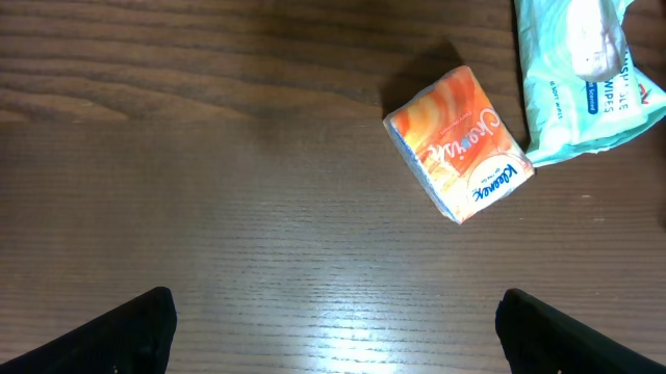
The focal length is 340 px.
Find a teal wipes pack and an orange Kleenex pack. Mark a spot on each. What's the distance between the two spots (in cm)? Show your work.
Teal wipes pack: pixel (588, 115), depth ≈ 18.0 cm
Orange Kleenex pack: pixel (468, 162), depth ≈ 18.1 cm
Difference across the image ≈ 6.9 cm
Depth difference = 18.1 - 18.0 = 0.1 cm
Total distance = √(difference across the image² + depth difference²) = √(6.9² + 0.1²) = 6.9 cm
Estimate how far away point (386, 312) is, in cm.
22.6
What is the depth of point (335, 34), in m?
0.200
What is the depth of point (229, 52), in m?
0.200
